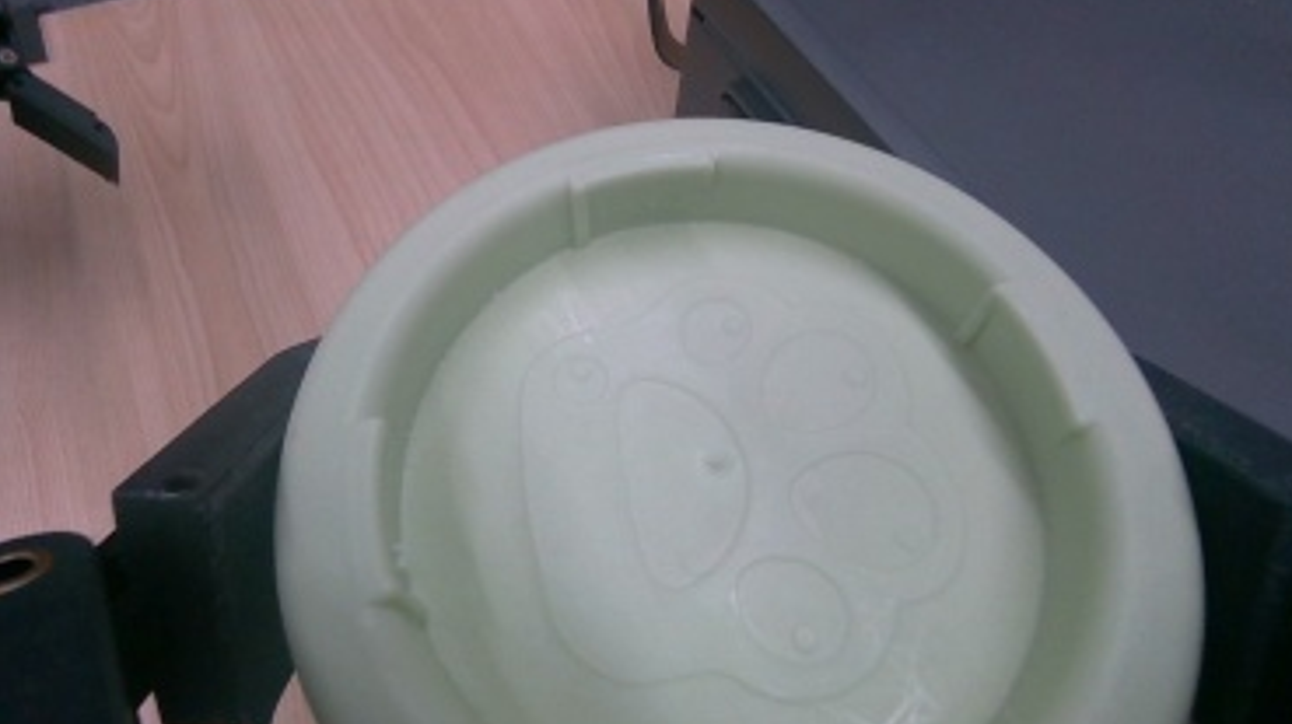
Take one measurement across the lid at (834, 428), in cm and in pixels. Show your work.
True span ≈ 7.5 cm
Endpoints: (292, 428), (1164, 428)
Span in the image = 1164 - 292 = 872 px
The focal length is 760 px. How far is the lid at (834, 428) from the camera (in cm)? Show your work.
Depth = focal length * true span / span in the image = 760 * 7.5 / 872 = 6.5 cm
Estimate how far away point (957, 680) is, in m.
0.062
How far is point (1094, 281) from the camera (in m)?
0.180
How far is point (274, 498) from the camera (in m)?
0.065
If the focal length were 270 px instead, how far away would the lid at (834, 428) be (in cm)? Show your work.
Depth = focal length * true span / span in the image = 270 * 7.5 / 872 = 2.3 cm
